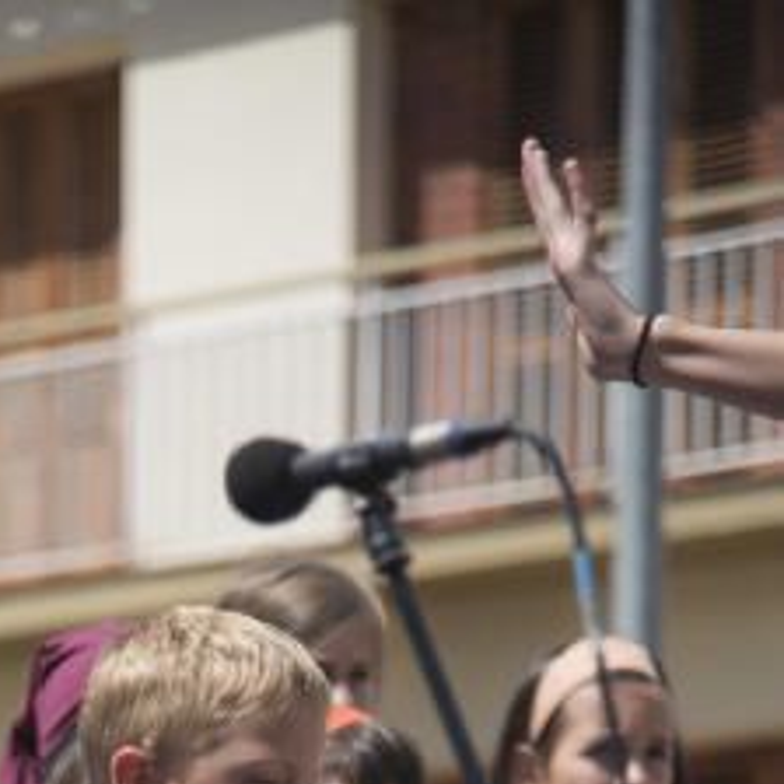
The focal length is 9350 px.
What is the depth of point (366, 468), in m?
7.550
